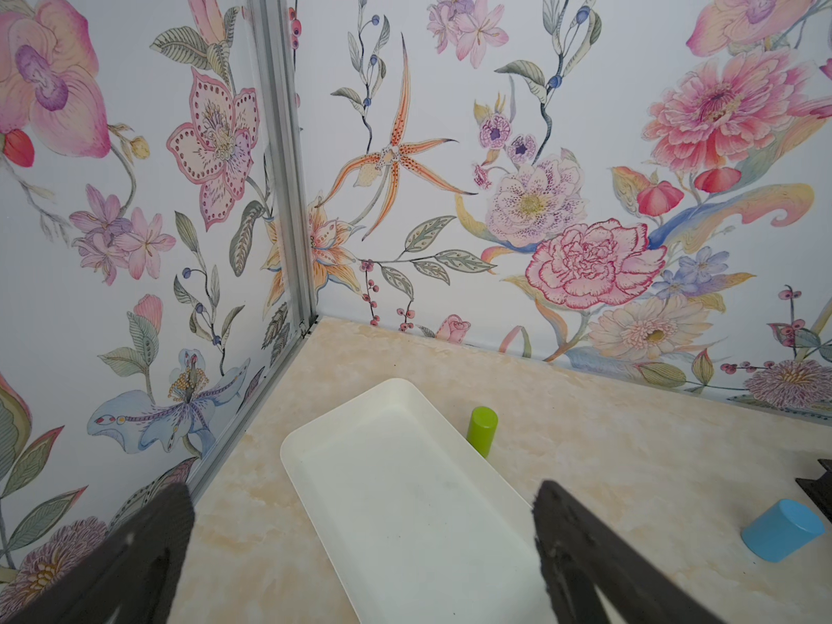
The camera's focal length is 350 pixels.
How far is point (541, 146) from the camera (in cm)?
43.4
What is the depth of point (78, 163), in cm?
27.4
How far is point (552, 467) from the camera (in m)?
0.419
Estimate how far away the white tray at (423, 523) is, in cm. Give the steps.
Physical size ≈ 19.1 cm
Edges: (334, 567), (507, 483)
Size in pixels = √((507 - 334)² + (567 - 483)²) = 192 px
Distance from the camera = focal length × physical size / size in pixels = 350 × 19.1 / 192 = 34.8 cm
